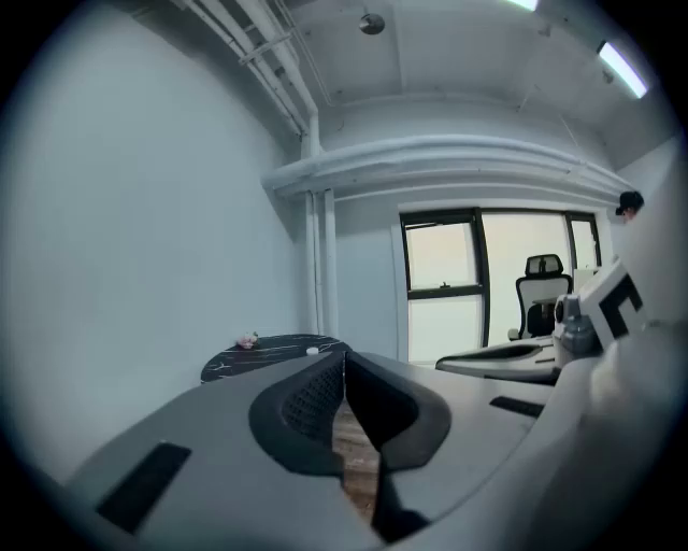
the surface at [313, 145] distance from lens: 122.2 cm
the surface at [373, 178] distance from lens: 137.4 cm
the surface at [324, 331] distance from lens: 155.5 cm
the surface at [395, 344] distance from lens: 159.0 cm
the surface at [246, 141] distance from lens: 108.3 cm
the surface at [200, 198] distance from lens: 76.8 cm
